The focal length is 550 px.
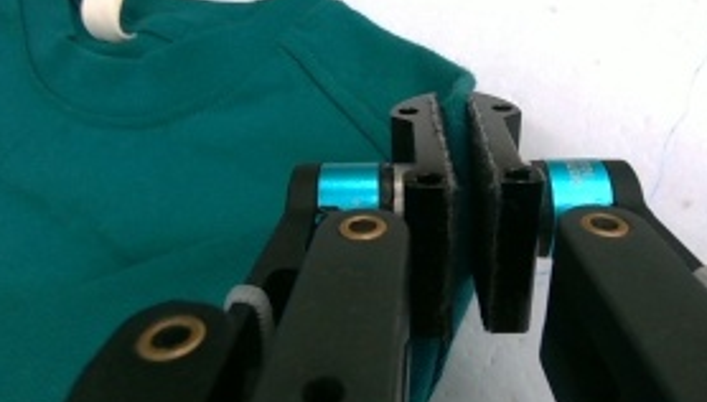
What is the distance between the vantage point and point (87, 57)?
193 mm

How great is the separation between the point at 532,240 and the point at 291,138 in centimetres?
9.1

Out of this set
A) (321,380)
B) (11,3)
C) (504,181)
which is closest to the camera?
(321,380)

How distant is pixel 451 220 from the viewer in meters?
0.088

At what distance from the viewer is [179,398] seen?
5.5 centimetres

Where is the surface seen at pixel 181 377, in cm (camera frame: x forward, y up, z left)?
(5.7, -1.7, 1.7)

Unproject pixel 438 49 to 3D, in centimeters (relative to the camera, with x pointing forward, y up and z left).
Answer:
(16.5, 4.6, -2.6)

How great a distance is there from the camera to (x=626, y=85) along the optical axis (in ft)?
0.462

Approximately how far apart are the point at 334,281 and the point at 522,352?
73 millimetres

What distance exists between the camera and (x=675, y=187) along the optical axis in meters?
0.126

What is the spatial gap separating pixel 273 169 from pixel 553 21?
92 mm

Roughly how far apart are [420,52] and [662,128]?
0.218ft

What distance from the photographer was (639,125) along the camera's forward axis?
135 millimetres

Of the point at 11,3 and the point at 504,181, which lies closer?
the point at 504,181

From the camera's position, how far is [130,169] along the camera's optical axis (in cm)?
17.6

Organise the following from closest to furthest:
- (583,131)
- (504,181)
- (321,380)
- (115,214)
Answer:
(321,380) < (504,181) < (583,131) < (115,214)

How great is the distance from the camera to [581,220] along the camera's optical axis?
0.075m

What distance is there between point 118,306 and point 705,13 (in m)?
0.178

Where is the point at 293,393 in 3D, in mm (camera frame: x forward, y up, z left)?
(52, -17, 5)

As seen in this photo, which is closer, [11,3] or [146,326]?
[146,326]

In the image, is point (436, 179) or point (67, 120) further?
point (67, 120)

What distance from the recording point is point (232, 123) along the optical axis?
0.171 metres

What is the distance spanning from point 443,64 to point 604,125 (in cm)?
4.5
